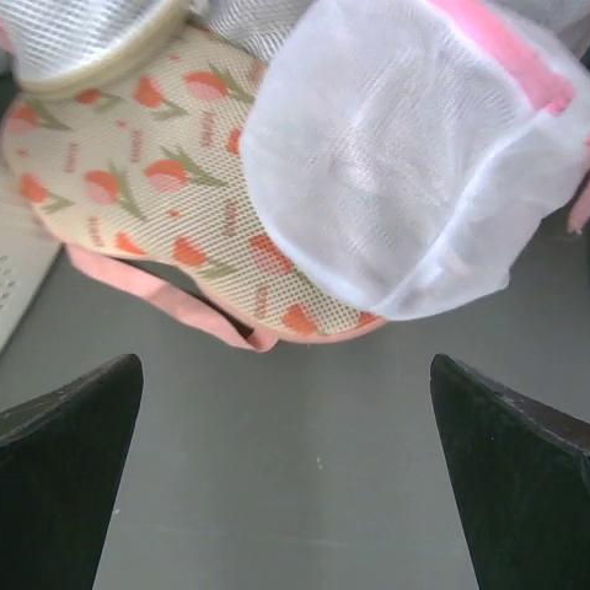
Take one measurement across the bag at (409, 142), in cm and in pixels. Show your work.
True span ≈ 16.1 cm
Edge pixels: (282, 48), (533, 233)
Span in the image = sqrt((533 - 282)^2 + (233 - 48)^2) = 312 px
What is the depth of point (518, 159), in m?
0.208
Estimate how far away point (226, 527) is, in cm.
36.1
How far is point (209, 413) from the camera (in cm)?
36.2
